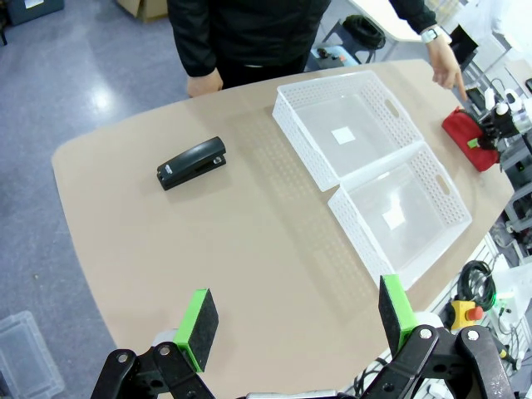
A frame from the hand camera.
wondering how long the black stapler is
Measure in mm. -> Approximately 117 millimeters.
What is the distance between the camera and the baskets? Measure in mm. -> Looks like 486 millimeters.
how far is it the black stapler @ (192,163) to the baskets @ (366,237)
Measure in mm. -> Roughly 308 millimeters.
